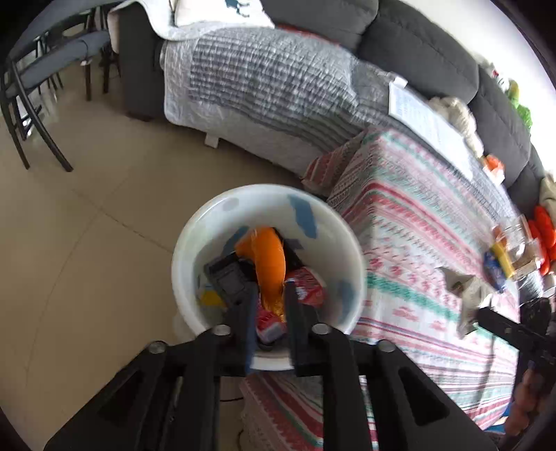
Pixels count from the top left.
Compute the depth of the spot at pixel (311, 347) in camera coordinates.
(1) 3.4 cm (2) 6.9 cm
2
How far away does the spot at pixel (342, 212) sit from the point where this was shot?
(1) 65.7 cm (2) 34.1 cm
2
If I drew a straight line from the spot at pixel (424, 254) to the spot at pixel (311, 347), how long would it be?
(1) 16.6 cm (2) 25.0 cm (3) 37.6 cm
2
What is the depth value of the spot at pixel (424, 254)?
(1) 67.9 cm (2) 23.2 cm (3) 39.7 cm
2
Estimate how far from the lens the spot at pixel (321, 217) is.
(1) 23.6 cm (2) 11.3 cm
1
the spot at pixel (170, 160) vs the spot at pixel (420, 254), which is further away
(1) the spot at pixel (170, 160) (2) the spot at pixel (420, 254)
1
Estimate how far from the lens the spot at pixel (296, 342) is.
(1) 7.0 cm (2) 13.9 cm (3) 27.7 cm
1
